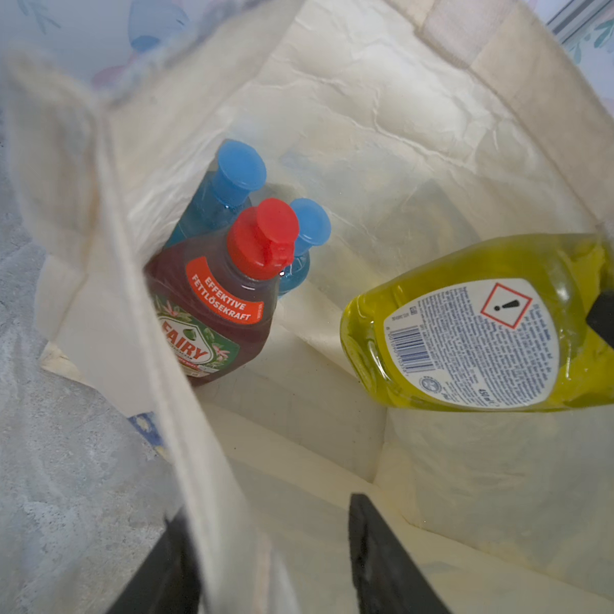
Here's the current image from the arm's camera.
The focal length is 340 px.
Prompt: Which is further off, the shopping bag or the brown red-capped bottle located at column 213, row 278?
Response: The shopping bag.

Prompt: So how far away from us is the red cap located at column 264, row 231 in this picture (inches)? Roughly is fine. Don't use digits.
Response: Six inches.

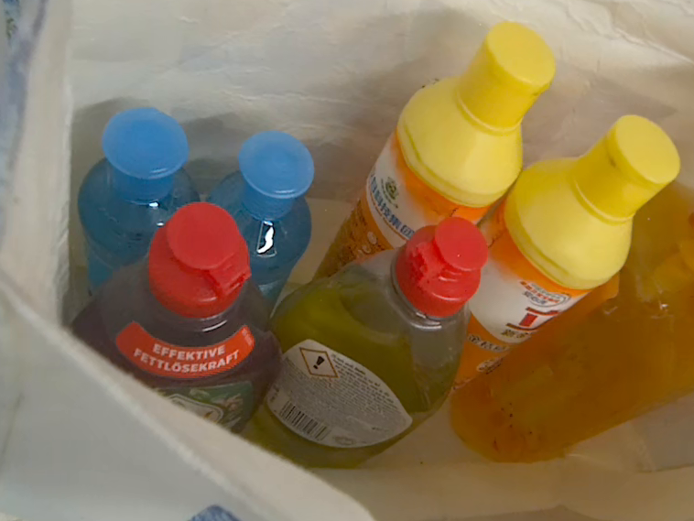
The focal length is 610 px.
Prompt: Which is further off, the orange label located at column 167, row 359 or the red cap located at column 197, row 260?
Response: The orange label.

Prompt: So how far away from us is the bottle located at column 612, row 363 in this picture (inches)? Roughly is fine. Don't use digits.
Response: Eleven inches.

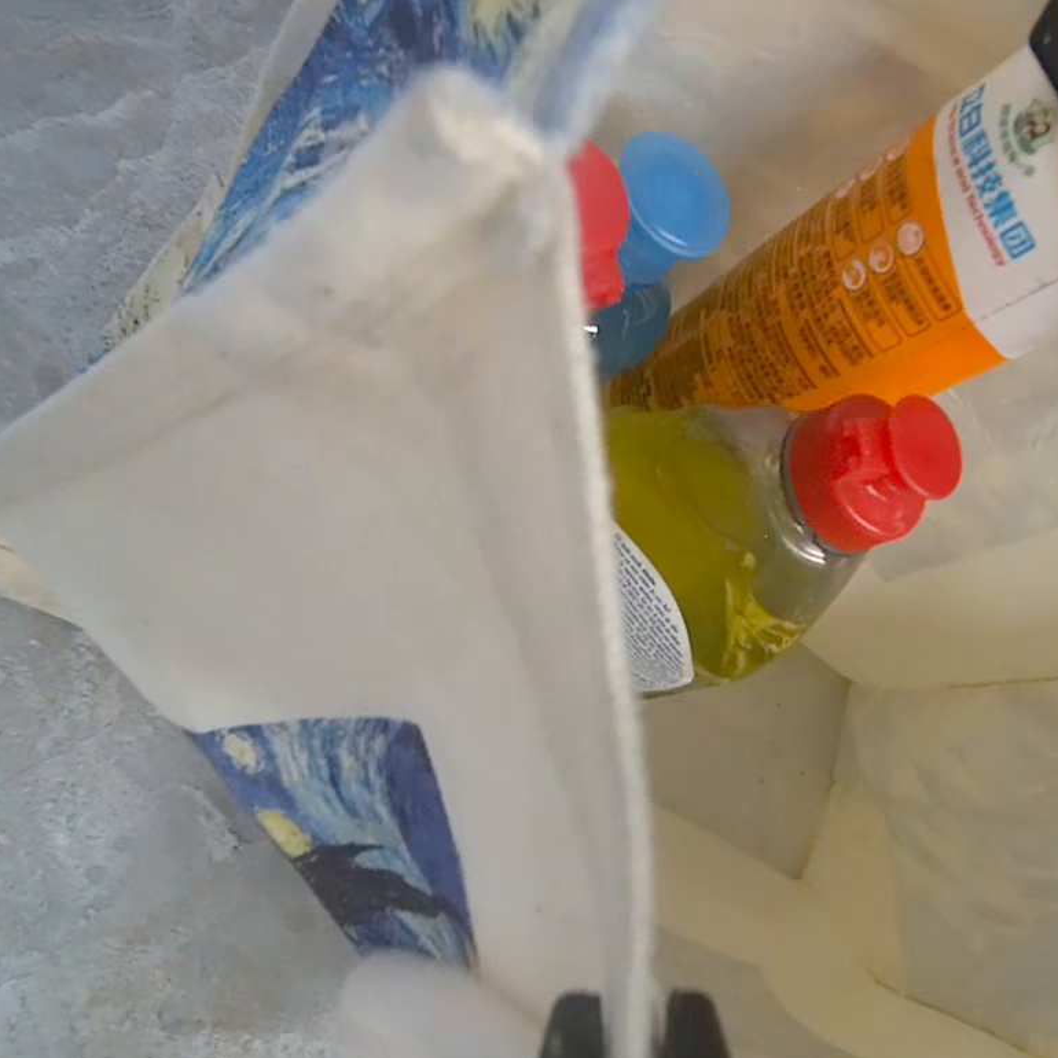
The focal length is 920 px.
Prompt: So how far away from us is the red cap located at column 878, row 463 in this picture (inches)? Roughly is fine. Don't use digits.
Response: Eight inches.

